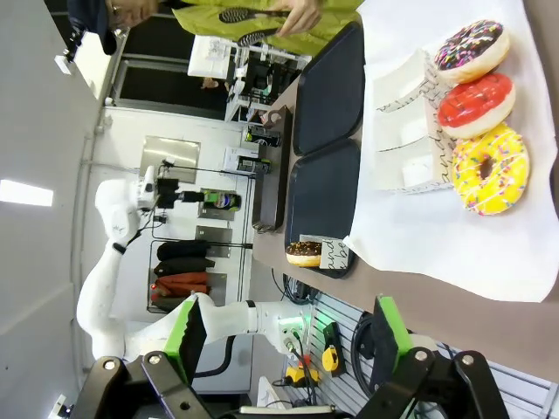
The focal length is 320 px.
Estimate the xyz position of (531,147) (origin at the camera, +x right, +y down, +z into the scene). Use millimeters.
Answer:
(236, -64, 225)

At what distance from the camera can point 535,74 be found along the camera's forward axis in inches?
8.25

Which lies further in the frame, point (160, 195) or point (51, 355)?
point (51, 355)

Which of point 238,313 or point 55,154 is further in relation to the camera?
point 55,154

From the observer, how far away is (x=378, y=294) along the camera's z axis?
18.11 inches

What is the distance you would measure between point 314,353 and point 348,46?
0.88 m

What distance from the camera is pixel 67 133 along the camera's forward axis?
87.82 inches

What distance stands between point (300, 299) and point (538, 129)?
905 millimetres

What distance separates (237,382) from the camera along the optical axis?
3220 millimetres

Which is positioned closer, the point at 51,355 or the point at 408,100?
the point at 408,100

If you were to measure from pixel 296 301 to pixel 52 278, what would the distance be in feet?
7.67

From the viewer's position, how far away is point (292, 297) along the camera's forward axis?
1.07m

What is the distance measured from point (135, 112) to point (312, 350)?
3159mm

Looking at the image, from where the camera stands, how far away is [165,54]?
3.24 meters

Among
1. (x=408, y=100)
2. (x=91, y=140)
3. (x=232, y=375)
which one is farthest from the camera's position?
(x=232, y=375)

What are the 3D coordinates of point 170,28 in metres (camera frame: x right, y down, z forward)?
(-1.333, -2.286, 3.225)

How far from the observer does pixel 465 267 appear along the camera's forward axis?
0.29 m

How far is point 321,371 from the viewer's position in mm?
891

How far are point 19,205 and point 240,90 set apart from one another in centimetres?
186.3

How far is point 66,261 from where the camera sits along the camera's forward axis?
248.9cm

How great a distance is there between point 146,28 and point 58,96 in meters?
1.84

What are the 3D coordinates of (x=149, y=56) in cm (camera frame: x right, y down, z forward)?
(-153.8, -188.2, 318.6)

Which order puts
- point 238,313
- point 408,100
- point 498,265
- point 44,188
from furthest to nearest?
point 44,188
point 238,313
point 408,100
point 498,265
